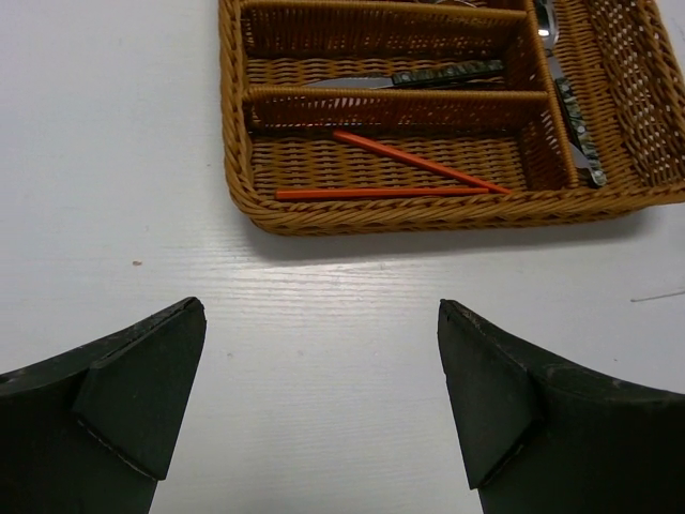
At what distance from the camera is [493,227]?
372mm

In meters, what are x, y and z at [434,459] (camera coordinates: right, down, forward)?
(0.076, 0.152, 0.320)

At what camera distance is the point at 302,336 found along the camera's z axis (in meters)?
0.332

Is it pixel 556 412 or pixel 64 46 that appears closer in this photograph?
pixel 556 412

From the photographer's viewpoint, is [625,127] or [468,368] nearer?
[468,368]

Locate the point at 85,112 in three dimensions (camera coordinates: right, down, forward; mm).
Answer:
(-215, -128, 359)

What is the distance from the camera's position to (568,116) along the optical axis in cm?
39.7

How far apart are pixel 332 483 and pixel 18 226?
314mm

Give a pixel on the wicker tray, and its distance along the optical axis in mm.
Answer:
(427, 213), 306 mm

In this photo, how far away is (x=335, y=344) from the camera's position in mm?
333

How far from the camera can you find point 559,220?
0.372 metres

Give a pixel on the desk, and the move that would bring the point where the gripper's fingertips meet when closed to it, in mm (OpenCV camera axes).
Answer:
[128,161], offset (-168, -101, 202)

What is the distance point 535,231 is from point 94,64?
0.425 m

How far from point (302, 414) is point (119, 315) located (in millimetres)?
159

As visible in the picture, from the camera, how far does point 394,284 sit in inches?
13.85

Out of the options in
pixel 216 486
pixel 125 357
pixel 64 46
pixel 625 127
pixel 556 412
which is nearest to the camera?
pixel 556 412

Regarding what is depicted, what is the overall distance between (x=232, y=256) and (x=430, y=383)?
189mm

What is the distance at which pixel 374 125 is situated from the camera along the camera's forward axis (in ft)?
1.214

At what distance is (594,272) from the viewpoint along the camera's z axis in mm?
377
